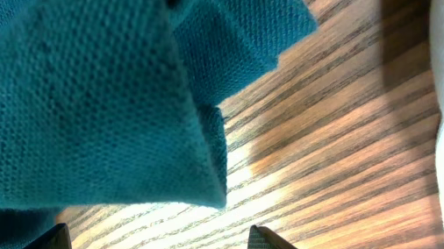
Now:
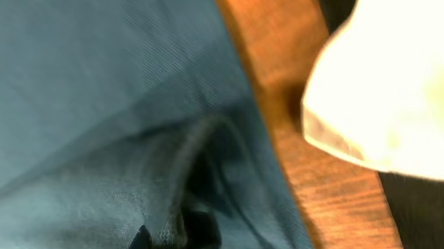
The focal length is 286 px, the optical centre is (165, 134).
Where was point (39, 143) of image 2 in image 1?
out of view
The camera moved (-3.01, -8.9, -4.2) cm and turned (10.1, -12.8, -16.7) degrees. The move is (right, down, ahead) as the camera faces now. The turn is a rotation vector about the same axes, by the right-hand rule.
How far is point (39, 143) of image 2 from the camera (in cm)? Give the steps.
Match in image 1: out of view, so can't triangulate
Estimated depth ≈ 17.5 cm
